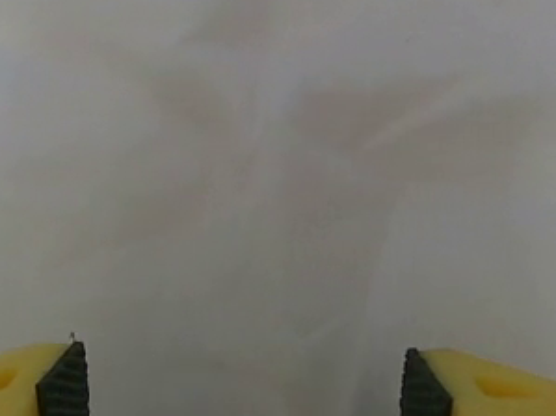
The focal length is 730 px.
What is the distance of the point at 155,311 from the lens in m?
0.105

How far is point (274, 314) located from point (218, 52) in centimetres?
3.8

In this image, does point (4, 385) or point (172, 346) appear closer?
point (4, 385)

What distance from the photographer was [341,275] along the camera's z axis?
104 mm

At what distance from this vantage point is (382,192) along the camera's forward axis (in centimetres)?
10.6

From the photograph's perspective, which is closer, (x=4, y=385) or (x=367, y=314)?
(x=4, y=385)

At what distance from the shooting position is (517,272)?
106 millimetres

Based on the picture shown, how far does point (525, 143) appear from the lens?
0.350ft

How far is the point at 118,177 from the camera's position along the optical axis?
10.6cm

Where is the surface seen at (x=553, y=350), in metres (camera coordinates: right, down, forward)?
(0.037, 0.019, 0.105)

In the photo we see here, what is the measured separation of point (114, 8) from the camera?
0.105 metres

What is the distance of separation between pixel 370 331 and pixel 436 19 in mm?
46

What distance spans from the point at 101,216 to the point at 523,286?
0.061m

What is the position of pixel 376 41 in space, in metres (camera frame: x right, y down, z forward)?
(0.014, -0.025, 0.107)

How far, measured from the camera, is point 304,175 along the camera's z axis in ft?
0.344

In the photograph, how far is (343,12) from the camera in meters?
0.107

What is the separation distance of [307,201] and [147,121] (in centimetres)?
2.6

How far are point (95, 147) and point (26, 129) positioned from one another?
1.1cm

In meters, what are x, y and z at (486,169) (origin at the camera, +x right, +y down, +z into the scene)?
(0.030, -0.006, 0.106)
